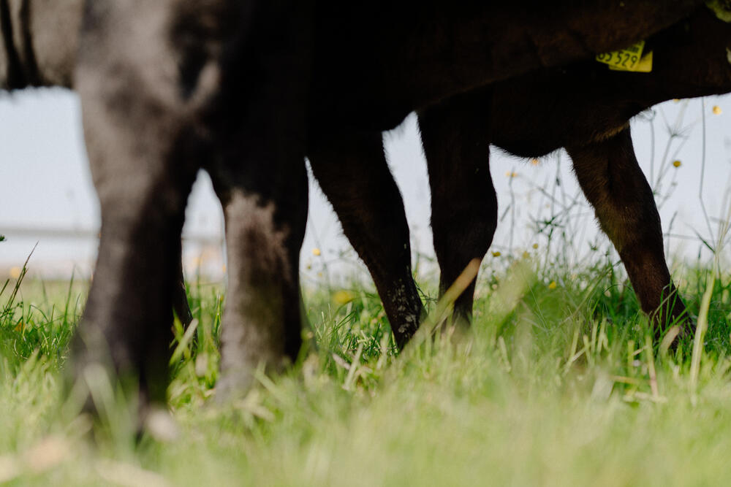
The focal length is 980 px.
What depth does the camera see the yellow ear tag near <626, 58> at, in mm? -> 1174 millimeters
